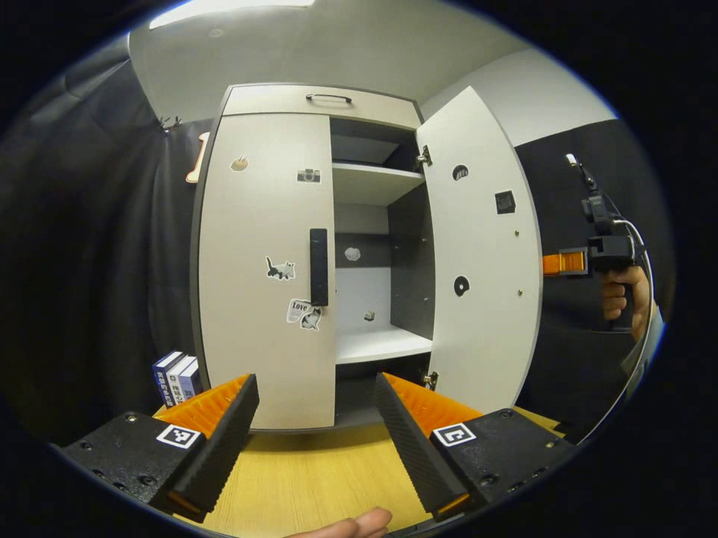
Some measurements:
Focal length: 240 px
[INFO] larger camera distance the spot at x=507, y=265 or the shoe cabinet at x=256, y=224: The shoe cabinet at x=256, y=224
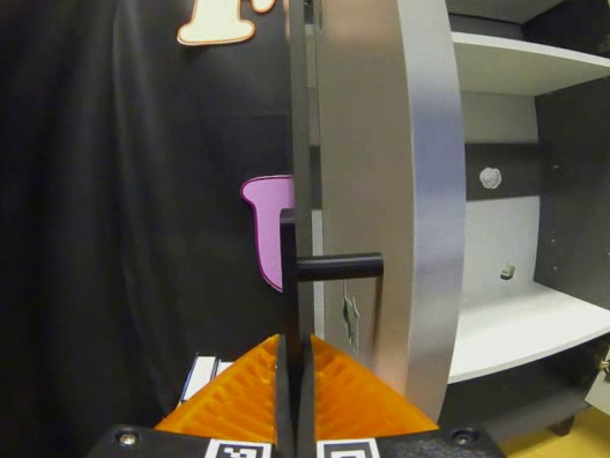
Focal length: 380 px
[INFO] larger camera distance the spot at x=106, y=283 or the handle at x=309, y=265: The spot at x=106, y=283
